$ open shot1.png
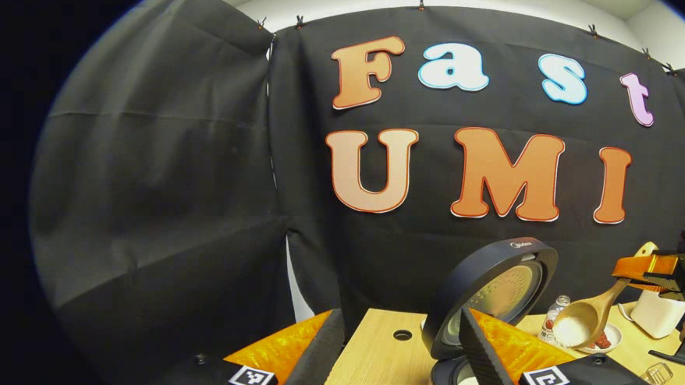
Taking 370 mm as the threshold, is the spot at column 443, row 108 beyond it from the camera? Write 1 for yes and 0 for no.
1
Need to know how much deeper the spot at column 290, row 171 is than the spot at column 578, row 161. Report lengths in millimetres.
by 449 mm
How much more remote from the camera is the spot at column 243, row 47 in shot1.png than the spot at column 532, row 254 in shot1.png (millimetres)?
Around 543 mm, I think.
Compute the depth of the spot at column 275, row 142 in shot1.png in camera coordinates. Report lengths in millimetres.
958 mm from the camera.
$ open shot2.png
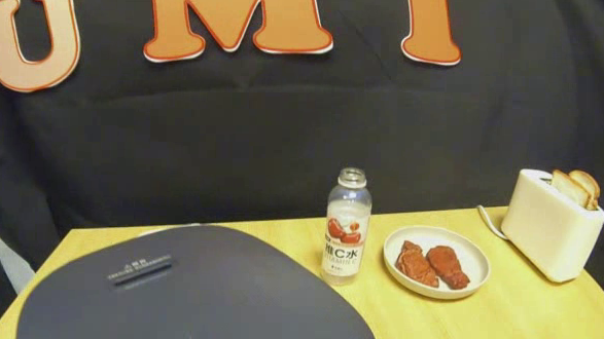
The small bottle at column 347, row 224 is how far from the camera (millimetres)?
440 mm, roughly.
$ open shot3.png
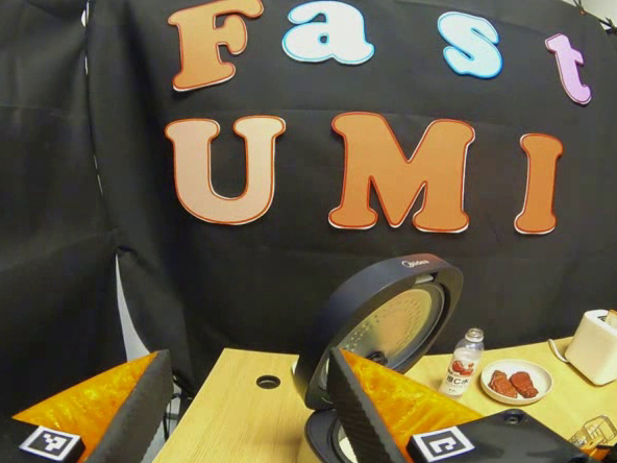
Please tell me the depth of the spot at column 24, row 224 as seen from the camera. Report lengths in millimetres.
I'd say 536 mm.
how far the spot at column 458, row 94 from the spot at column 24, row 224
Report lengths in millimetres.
That's roughly 1096 mm.
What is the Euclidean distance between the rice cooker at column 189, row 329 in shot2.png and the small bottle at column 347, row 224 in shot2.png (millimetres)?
It comes to 311 mm.
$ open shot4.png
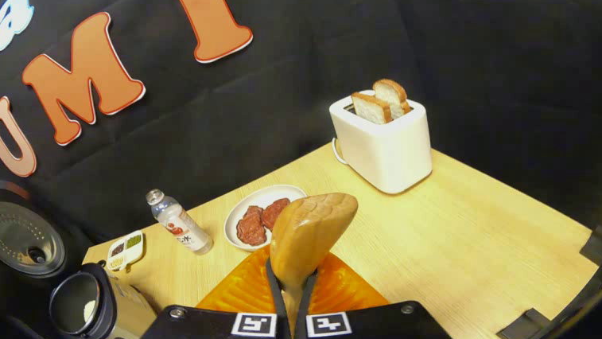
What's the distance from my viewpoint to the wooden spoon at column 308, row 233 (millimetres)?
Looks like 99 mm.
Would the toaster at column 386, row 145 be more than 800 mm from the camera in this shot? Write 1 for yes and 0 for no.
0
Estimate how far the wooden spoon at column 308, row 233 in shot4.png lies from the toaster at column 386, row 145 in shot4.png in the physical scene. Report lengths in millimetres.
Somewhere around 309 mm.
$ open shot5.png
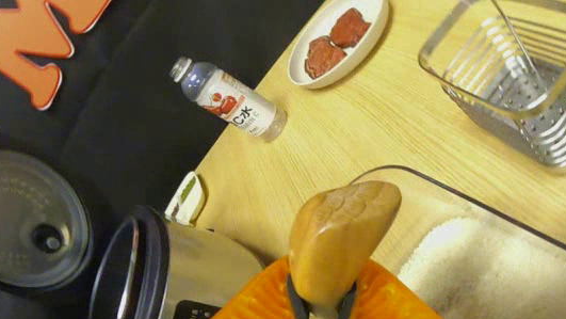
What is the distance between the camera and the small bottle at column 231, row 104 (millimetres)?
Approximately 471 mm.
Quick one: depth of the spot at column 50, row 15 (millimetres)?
Looks like 520 mm.
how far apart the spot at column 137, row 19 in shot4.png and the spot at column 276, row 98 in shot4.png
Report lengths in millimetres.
About 454 mm.
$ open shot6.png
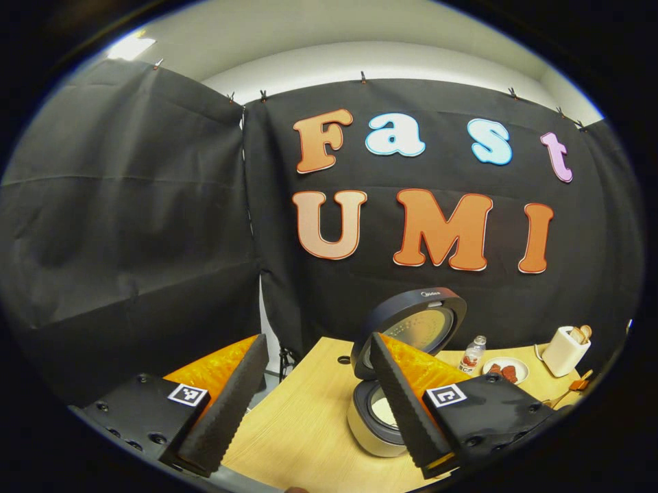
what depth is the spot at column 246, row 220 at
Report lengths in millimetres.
991 mm.
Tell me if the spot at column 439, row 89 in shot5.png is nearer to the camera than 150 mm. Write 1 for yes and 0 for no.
0
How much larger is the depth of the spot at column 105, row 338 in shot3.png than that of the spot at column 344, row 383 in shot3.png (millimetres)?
Estimated 685 mm.
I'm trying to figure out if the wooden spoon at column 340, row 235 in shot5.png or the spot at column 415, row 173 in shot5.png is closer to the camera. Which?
Pretty sure it's the wooden spoon at column 340, row 235 in shot5.png.
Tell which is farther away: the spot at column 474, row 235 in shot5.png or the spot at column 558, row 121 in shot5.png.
I'd go with the spot at column 474, row 235 in shot5.png.
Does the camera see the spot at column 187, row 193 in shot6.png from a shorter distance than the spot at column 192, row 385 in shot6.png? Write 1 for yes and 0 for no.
0
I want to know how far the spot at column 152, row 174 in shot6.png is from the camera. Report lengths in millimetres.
Close to 513 mm.
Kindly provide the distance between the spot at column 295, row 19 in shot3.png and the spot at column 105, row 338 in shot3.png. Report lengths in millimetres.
approx 1158 mm
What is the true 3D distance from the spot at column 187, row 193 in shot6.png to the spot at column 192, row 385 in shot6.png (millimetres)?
It's about 810 mm.
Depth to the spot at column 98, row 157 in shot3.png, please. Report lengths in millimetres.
I'd say 815 mm.
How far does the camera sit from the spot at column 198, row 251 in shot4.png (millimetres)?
501 mm.
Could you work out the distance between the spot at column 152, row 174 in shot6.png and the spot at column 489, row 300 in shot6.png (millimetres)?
About 1313 mm, straight-line.
